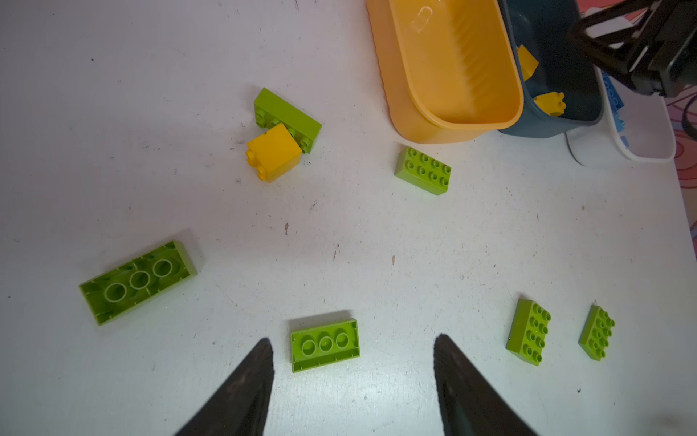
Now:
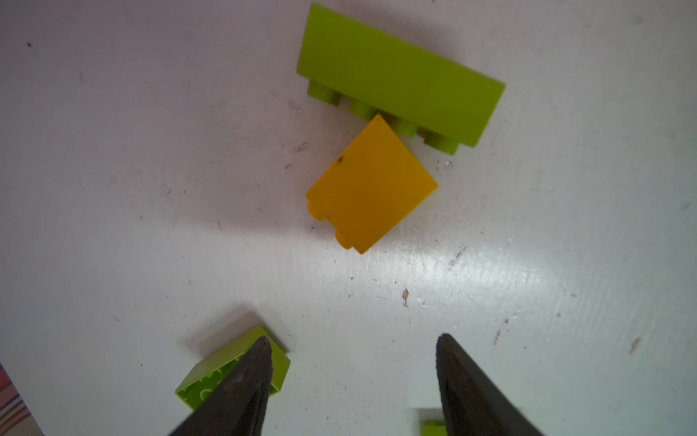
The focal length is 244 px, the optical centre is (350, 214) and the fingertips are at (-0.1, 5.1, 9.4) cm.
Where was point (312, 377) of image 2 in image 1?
[210, 297]
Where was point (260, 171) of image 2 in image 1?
[215, 148]
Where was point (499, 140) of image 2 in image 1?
[328, 158]
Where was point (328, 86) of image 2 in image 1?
[267, 111]
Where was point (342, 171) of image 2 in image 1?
[265, 138]
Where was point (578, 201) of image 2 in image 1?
[358, 186]
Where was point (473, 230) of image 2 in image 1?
[320, 193]
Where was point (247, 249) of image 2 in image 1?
[190, 188]
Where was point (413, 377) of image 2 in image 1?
[287, 290]
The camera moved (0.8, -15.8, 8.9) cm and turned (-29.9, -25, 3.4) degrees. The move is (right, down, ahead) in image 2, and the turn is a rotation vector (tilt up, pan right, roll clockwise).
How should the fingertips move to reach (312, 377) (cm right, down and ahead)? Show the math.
In image 1: (210, 297)
Lens distortion: small
Without the rotation = (210, 297) rotated by (29.9, 25, -3.4) degrees = (334, 166)
Disparity in y = 166 - 377 = -211 px
Pixels from centre = 166 - 214 = -48 px
Depth = (focal length * move down - pixels from centre * move ahead) / disparity = (244 * (-15.8) - (-48) * 8.9) / (-211) = (-3855.2 - (-427.2)) / (-211) = -3428 / (-211) = 16.2 cm
Right of the camera: about -2.6 cm
Down from the camera: about 10.1 cm
From the fingertips = (right, down, depth) - fingertips = (-2.6, 10.1, 16.2) - (-0.1, 5.1, 9.4) = (-2.5, 5.0, 6.8) cm
Between the fingers? no
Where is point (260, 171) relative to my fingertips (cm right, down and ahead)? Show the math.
In image 1: (215, 148)
Lens distortion: small
Without the rotation = (215, 148) rotated by (29.9, 25, -3.4) degrees = (306, 4)
Disparity in y = 4 - 171 = -167 px
Pixels from centre = 4 - 214 = -210 px
Depth = (focal length * move down - pixels from centre * move ahead) / disparity = (244 * (-15.8) - (-210) * 8.9) / (-167) = (-3855.2 - (-1869)) / (-167) = -1986.2 / (-167) = 11.9 cm
Right of the camera: about -4.4 cm
Down from the camera: about -1.9 cm
From the fingertips = (right, down, depth) - fingertips = (-4.4, -1.9, 11.9) - (-0.1, 5.1, 9.4) = (-4.3, -7.0, 2.5) cm
Between the fingers? no
